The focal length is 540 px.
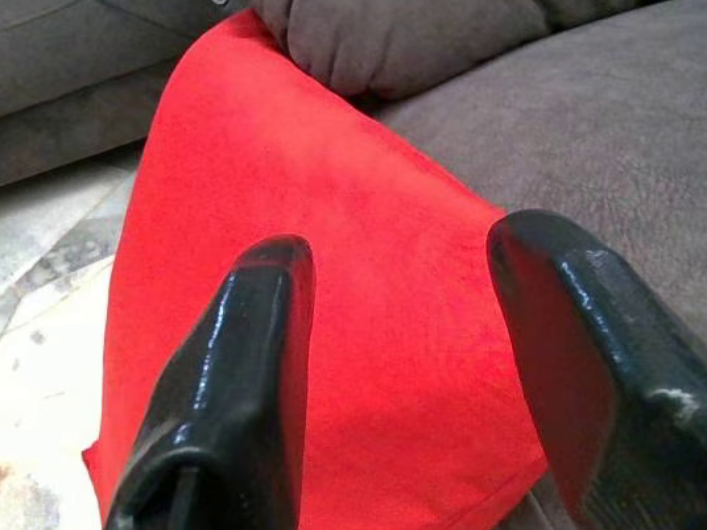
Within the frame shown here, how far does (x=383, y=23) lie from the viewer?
0.30 m

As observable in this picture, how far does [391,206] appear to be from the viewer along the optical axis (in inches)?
8.34

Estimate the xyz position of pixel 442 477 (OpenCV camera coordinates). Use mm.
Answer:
(30, 72, 180)

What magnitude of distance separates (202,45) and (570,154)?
25.8cm

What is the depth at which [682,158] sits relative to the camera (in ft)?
0.71

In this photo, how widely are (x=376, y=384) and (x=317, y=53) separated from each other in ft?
0.70

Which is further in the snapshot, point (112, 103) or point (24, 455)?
point (112, 103)

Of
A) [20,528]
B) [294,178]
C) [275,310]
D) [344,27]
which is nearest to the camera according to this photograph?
[275,310]

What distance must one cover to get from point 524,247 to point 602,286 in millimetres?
17

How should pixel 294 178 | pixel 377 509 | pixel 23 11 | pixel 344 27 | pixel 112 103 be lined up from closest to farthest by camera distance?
pixel 377 509, pixel 294 178, pixel 344 27, pixel 23 11, pixel 112 103

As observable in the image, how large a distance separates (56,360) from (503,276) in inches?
32.10

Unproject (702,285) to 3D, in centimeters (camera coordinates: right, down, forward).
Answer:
(11.6, 0.7, 18.1)

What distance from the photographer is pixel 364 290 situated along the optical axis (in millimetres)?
201

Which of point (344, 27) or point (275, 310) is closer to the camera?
point (275, 310)

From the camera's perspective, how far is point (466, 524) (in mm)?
184

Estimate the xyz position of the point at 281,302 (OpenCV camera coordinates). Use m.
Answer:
(-0.009, 0.005, 0.068)

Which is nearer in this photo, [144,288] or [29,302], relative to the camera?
[144,288]

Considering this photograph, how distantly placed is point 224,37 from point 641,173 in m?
0.27

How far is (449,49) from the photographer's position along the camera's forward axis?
31.5cm

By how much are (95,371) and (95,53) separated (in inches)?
18.81

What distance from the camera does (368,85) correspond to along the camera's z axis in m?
0.33

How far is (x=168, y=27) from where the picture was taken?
0.81m

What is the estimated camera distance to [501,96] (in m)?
0.28
